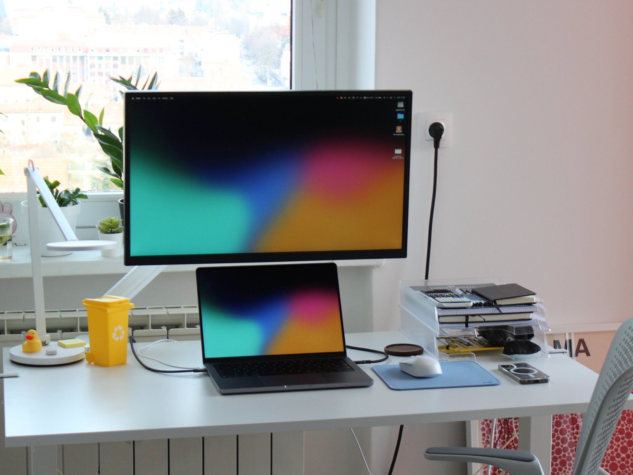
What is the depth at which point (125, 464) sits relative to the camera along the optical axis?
173 cm

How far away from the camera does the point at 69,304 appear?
6.39 ft

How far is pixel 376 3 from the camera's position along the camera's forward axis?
1.90 meters

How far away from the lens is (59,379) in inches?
55.3

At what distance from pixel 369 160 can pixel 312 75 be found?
714mm

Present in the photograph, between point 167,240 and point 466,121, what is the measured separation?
0.96m

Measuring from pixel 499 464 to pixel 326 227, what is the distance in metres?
0.59

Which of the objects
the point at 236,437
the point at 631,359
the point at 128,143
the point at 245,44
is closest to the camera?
the point at 631,359

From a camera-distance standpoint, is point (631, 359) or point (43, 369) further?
point (43, 369)

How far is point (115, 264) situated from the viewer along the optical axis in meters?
1.86

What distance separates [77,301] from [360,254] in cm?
85

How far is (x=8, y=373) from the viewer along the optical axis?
142 cm

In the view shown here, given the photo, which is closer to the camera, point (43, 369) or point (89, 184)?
point (43, 369)

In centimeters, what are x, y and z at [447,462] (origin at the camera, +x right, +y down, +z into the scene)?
(38, 65, 210)

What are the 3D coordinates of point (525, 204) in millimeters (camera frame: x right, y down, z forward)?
(594, -94, 2080)

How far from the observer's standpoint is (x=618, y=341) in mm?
1108

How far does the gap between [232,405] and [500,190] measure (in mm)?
1107

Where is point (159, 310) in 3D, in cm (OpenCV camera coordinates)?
(-40, 19, 184)

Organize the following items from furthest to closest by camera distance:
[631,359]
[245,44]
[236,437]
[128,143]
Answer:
[245,44] → [236,437] → [128,143] → [631,359]

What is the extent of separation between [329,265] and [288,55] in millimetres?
850

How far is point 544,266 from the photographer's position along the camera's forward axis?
2122mm

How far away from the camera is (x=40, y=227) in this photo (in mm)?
1894
